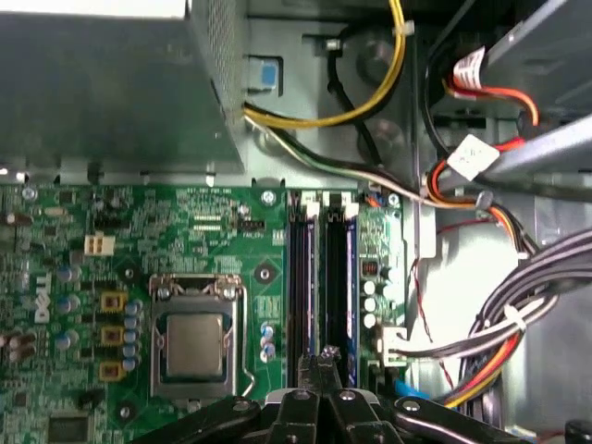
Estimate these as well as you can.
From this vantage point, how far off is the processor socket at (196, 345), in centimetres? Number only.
19.7
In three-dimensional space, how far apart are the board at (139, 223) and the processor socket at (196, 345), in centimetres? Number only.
7.5
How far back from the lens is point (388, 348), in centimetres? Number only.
18.6
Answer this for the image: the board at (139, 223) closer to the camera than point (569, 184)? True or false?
False
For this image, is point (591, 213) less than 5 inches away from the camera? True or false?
False
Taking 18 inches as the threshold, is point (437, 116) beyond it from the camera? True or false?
False
